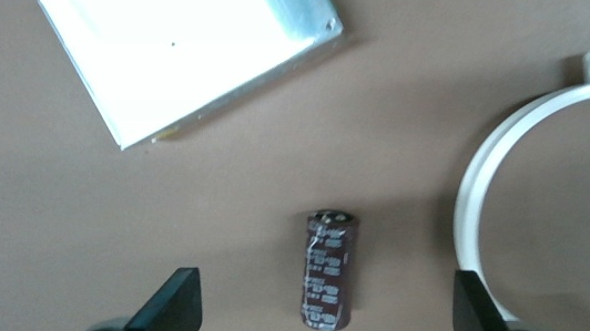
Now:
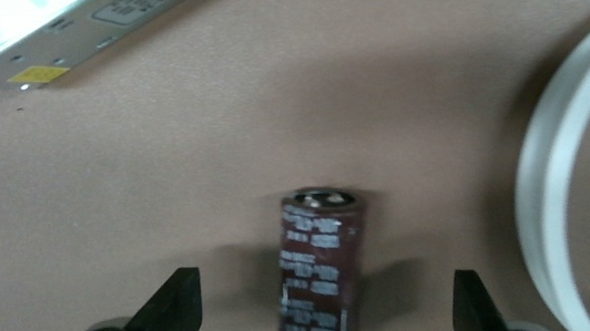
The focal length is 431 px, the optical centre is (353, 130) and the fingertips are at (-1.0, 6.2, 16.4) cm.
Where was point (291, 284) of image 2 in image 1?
[311, 268]
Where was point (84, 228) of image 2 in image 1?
[180, 229]
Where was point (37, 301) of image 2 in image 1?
[146, 274]
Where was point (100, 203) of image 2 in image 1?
[191, 213]
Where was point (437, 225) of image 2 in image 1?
[404, 229]
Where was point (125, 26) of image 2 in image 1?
[217, 107]
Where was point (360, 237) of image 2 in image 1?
[355, 240]
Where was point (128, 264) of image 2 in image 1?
[205, 251]
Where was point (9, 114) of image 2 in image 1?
[139, 155]
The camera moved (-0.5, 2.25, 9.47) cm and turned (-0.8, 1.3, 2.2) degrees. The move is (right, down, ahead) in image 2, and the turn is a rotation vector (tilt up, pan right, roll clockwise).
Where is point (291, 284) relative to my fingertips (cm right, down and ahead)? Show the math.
Match in image 1: (311, 268)
Lens distortion: small
Without the rotation = (311, 268) rotated by (0.8, -1.3, -2.2) degrees = (307, 263)
Shift in y = 263 − 284 = -21 px
Pixels from centre = 263 − 130 = 133 px
Depth = (focal length × move down − pixels from centre × move ahead) ÷ shift = (431 × 2.25 − 133 × 9.47) ÷ (-21) = (969.75 − 1259.51) ÷ (-21) = -289.76 ÷ (-21) = 13.8 cm
Right of the camera = (x − centre x) × depth ÷ focal length = (291 − 353) × 13.8 ÷ 431 = -2.0 cm
Down from the camera = (y − centre y) × depth ÷ focal length = (284 − 130) × 13.8 ÷ 431 = 4.9 cm
Offset = (right, down, depth) − fingertips = (-2.0, 4.9, 13.8) − (-1.0, 6.2, 16.4) = (-1.0, -1.3, -2.6) cm
Is that point where the fingertips would close? maybe
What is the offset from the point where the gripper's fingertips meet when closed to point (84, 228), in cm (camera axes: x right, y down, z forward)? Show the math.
Match in image 1: (180, 229)
Lens distortion: small
Without the rotation = (180, 229) rotated by (0.8, -1.3, -2.2) degrees = (173, 230)
Shift in x = 173 − 84 = 89 px
Pixels from centre = 173 − 353 = -180 px
Depth = (focal length × move right − pixels from centre × move ahead) ÷ shift = (431 × (-0.5) − (-180) × 9.47) ÷ 89 = (-215.5 − (-1704.6)) ÷ 89 = 1489.1 ÷ 89 = 16.7 cm
Right of the camera = (x − centre x) × depth ÷ focal length = (84 − 353) × 16.7 ÷ 431 = -10.4 cm
Down from the camera = (y − centre y) × depth ÷ focal length = (228 − 130) × 16.7 ÷ 431 = 3.8 cm
Offset = (right, down, depth) − fingertips = (-10.4, 3.8, 16.7) − (-1.0, 6.2, 16.4) = (-9.4, -2.4, 0.3) cm
Is that point where the fingertips would close? no
